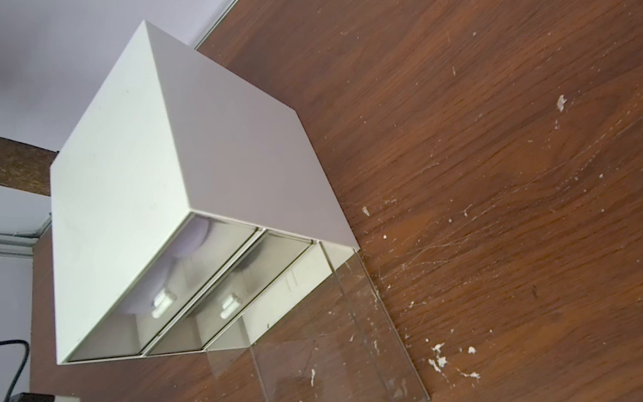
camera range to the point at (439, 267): 263 millimetres.
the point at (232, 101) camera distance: 333 millimetres.
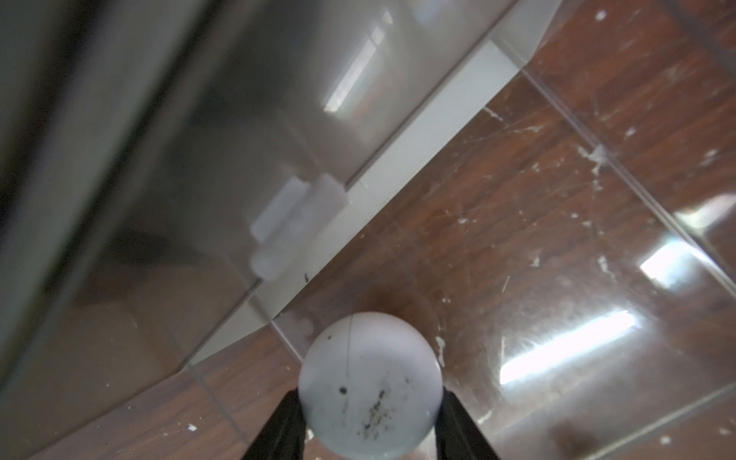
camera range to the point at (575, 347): 99 millimetres.
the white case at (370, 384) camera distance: 80 millimetres.
